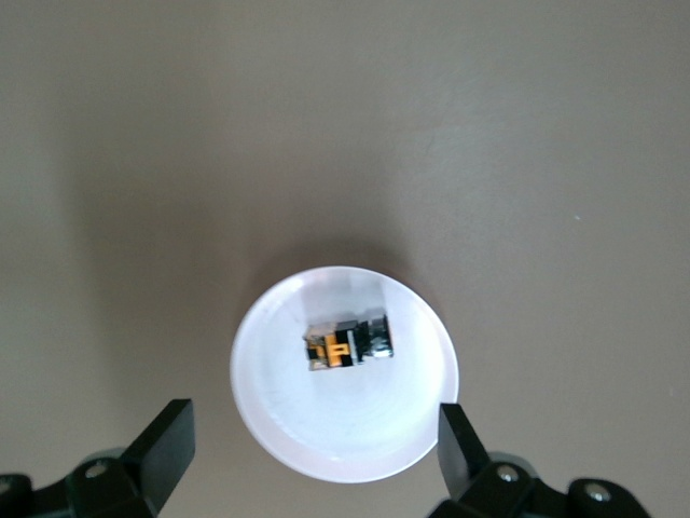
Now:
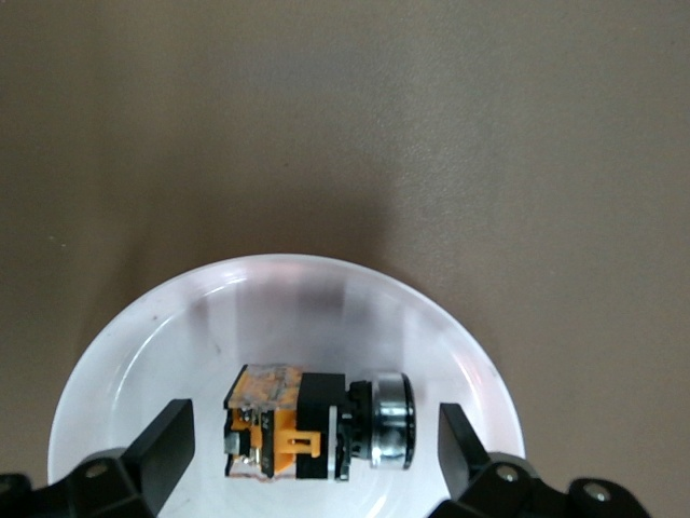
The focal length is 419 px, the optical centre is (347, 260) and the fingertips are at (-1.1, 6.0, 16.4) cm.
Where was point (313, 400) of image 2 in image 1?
[342, 329]
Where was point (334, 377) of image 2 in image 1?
[352, 321]
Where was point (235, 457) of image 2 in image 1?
[312, 361]
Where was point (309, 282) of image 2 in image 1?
[333, 280]
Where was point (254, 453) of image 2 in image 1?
[320, 358]
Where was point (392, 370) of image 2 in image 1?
[379, 313]
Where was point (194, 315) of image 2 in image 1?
[282, 306]
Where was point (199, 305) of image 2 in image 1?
[284, 301]
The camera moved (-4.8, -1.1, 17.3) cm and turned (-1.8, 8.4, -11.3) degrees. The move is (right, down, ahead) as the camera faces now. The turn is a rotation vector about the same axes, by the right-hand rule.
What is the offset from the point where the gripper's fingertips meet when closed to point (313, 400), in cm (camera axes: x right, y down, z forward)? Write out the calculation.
Same point in image 1: (342, 329)
Lens distortion: small
Corrected for the turn = (342, 329) rotated by (1.8, -8.4, 11.3) degrees = (268, 308)
Parallax in y = 308 - 400 = -92 px
Pixels from centre = 308 - 260 = 48 px
Depth = (focal length * move down - pixels from centre * move ahead) / parallax = (419 * (-1.1) - 48 * 17.3) / (-92) = (-460.9 - 830.4) / (-92) = -1291.3 / (-92) = 14.0 cm
Right of the camera = (x - centre x) * depth / focal length = (313 - 347) * 14.0 / 419 = -1.1 cm
Down from the camera = (y - centre y) * depth / focal length = (400 - 260) * 14.0 / 419 = 4.7 cm
Offset = (right, down, depth) - fingertips = (-1.1, 4.7, 14.0) - (-1.1, 6.0, 16.4) = (0.0, -1.3, -2.4) cm
Is that point where the fingertips would close? maybe
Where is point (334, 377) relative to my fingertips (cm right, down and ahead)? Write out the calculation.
Same point in image 1: (352, 321)
Lens distortion: small
Corrected for the turn = (352, 321) rotated by (1.8, -8.4, 11.3) degrees = (280, 302)
Parallax in y = 302 - 377 = -75 px
Pixels from centre = 302 - 260 = 42 px
Depth = (focal length * move down - pixels from centre * move ahead) / parallax = (419 * (-1.1) - 42 * 17.3) / (-75) = (-460.9 - 726.6) / (-75) = -1187.5 / (-75) = 15.8 cm
Right of the camera = (x - centre x) * depth / focal length = (334 - 347) * 15.8 / 419 = -0.5 cm
Down from the camera = (y - centre y) * depth / focal length = (377 - 260) * 15.8 / 419 = 4.4 cm
Offset = (right, down, depth) - fingertips = (-0.5, 4.4, 15.8) - (-1.1, 6.0, 16.4) = (0.6, -1.6, -0.6) cm
Is that point where the fingertips would close? maybe
